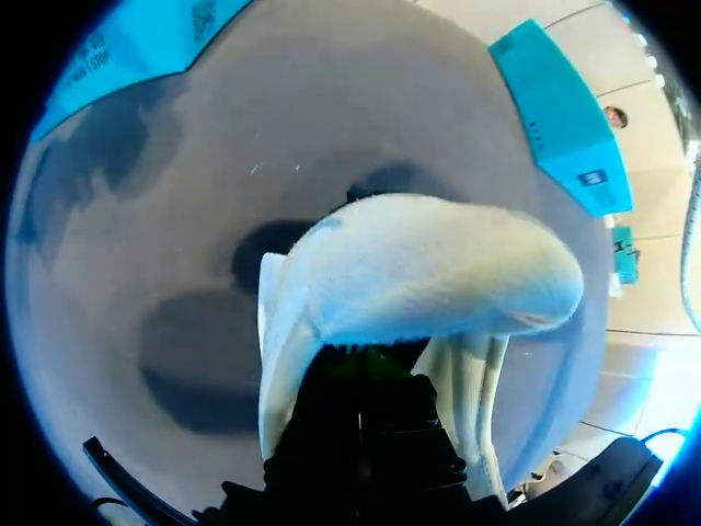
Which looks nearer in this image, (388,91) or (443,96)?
(388,91)

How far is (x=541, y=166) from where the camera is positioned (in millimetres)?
229

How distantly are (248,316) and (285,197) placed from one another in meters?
0.070

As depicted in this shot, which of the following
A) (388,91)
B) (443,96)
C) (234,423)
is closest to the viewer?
(234,423)

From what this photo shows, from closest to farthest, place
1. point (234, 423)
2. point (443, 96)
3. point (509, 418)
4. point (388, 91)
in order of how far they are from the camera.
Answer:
1. point (234, 423)
2. point (388, 91)
3. point (443, 96)
4. point (509, 418)

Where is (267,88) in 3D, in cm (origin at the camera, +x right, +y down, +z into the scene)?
(-7.0, -13.0, 11.6)

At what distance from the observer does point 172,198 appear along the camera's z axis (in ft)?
0.318

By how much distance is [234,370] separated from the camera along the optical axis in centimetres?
11.0

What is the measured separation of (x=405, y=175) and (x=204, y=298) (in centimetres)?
15.2

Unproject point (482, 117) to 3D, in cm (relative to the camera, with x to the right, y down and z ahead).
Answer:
(13.2, -17.2, 19.4)

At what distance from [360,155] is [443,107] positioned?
4.51 inches

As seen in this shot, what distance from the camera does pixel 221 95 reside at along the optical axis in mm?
104

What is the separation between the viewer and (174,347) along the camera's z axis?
3.79 inches

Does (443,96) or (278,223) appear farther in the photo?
(443,96)

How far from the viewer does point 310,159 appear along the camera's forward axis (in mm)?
128

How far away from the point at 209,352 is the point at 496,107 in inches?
15.18

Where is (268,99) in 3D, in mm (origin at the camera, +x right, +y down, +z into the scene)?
(-67, -118, 117)

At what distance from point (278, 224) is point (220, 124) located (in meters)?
0.084

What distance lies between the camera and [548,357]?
0.233 metres

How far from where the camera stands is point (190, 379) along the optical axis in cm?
9.8

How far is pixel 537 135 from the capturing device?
216 mm

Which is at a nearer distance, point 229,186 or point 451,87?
point 229,186

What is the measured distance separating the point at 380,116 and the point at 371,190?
6.5 centimetres
